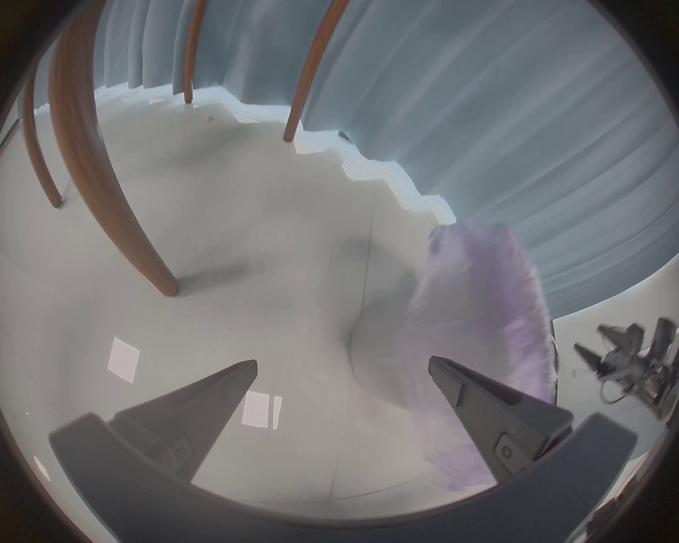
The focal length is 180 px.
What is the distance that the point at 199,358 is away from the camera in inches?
7.54

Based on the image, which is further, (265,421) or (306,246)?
(306,246)

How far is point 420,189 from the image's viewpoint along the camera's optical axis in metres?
0.528

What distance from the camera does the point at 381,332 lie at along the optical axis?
0.324 metres

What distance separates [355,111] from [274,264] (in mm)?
439

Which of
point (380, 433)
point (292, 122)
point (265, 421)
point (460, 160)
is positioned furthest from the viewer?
point (460, 160)

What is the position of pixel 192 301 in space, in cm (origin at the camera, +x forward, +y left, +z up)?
(20.9, 20.3, -4.1)

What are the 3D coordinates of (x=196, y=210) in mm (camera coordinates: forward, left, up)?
(248, 239, 103)

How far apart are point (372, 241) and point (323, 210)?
0.411 feet

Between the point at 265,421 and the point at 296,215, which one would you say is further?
the point at 296,215

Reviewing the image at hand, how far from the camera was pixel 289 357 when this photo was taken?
9.71 inches

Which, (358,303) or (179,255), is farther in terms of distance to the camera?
(358,303)

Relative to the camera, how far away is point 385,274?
38.1cm

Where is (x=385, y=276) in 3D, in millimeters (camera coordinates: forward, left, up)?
(378, -96, -9)

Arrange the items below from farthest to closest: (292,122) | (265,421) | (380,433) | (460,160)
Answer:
(460,160)
(292,122)
(380,433)
(265,421)

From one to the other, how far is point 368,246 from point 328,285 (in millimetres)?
135

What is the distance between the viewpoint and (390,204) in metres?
0.490

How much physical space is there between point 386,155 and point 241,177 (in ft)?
1.287

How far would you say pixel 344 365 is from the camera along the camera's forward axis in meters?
0.280

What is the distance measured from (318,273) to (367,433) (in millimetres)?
308

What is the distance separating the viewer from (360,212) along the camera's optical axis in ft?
1.365

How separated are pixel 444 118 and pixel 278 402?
0.684 m

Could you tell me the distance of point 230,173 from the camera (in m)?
0.297
